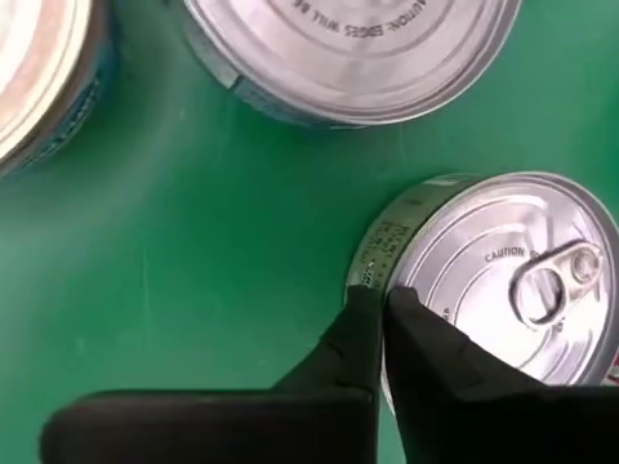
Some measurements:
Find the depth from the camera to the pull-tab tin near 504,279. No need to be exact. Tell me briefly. It's about 105 millimetres away.
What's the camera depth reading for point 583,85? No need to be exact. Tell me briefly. The depth is 127 millimetres.
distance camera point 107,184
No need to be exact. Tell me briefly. 104 millimetres from the camera.
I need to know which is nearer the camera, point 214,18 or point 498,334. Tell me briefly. Point 214,18 is closer to the camera.
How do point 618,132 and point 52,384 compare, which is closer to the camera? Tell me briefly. Point 52,384.
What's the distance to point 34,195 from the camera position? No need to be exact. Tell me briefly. The camera is 101 millimetres from point 34,195.
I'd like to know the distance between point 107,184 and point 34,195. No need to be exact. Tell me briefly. Around 16 millimetres.
